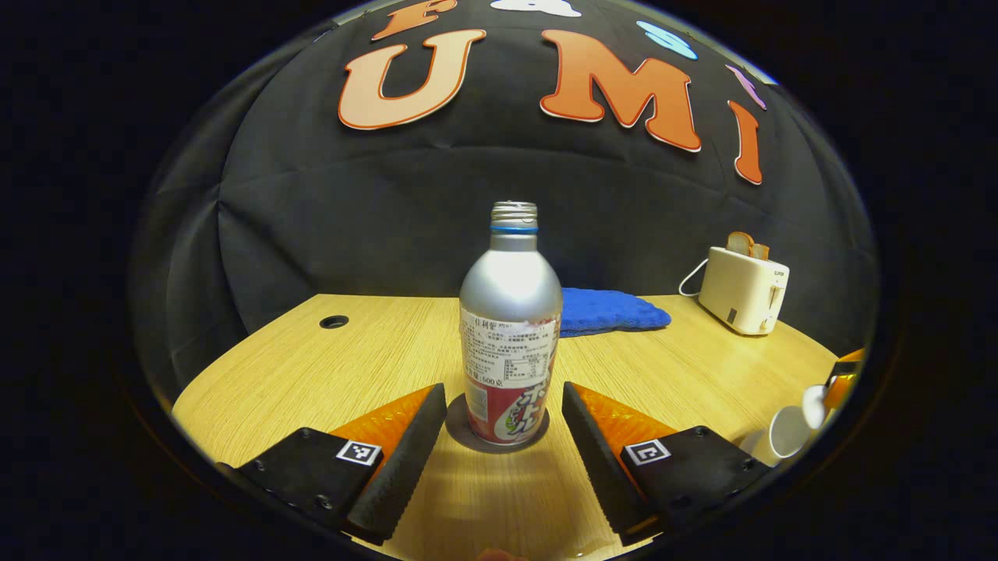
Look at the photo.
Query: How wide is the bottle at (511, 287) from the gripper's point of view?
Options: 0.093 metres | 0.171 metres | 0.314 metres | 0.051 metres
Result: 0.051 metres
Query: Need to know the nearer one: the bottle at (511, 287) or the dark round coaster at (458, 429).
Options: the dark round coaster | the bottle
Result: the bottle
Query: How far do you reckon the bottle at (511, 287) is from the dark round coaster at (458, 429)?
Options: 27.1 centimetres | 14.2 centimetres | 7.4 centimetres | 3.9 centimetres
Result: 14.2 centimetres
